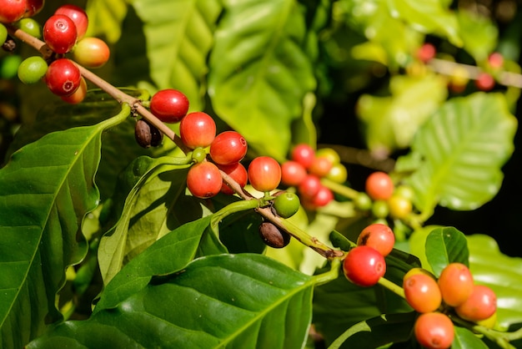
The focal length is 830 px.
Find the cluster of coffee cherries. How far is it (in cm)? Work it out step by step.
Pixel: (211, 149)
Edge pixels: (151, 102), (266, 192)
Span in the image = sqrt((266 - 151)**2 + (192 - 102)**2) = 146 px
Actual span ~ 5.4 cm
Distance from the camera = focal length * actual span / span in the image = 830 * 5.4 / 146 = 30.7 cm
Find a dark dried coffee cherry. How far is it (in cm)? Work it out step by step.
Pixel: (273, 235)
Edge pixels: (259, 226), (288, 244)
Span in the image = sqrt((288 - 259)**2 + (244 - 226)**2) = 34 px
Actual span ~ 1.2 cm
Distance from the camera = focal length * actual span / span in the image = 830 * 1.2 / 34 = 29.3 cm
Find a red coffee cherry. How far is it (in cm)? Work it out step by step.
Pixel: (455, 284)
Edge pixels: (454, 306), (457, 263)
Span in the image = sqrt((457 - 454)**2 + (306 - 263)**2) = 43 px
Actual span ~ 1.5 cm
Distance from the camera = focal length * actual span / span in the image = 830 * 1.5 / 43 = 29.0 cm
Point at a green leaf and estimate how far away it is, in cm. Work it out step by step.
Pixel: (462, 153)
Edge pixels: (422, 214), (500, 94)
Span in the image = sqrt((500 - 422)**2 + (214 - 94)**2) = 143 px
Actual span ~ 7.9 cm
Distance from the camera = focal length * actual span / span in the image = 830 * 7.9 / 143 = 45.9 cm
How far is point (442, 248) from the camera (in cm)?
31.2
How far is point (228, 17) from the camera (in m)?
0.420
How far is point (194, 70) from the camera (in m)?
0.445
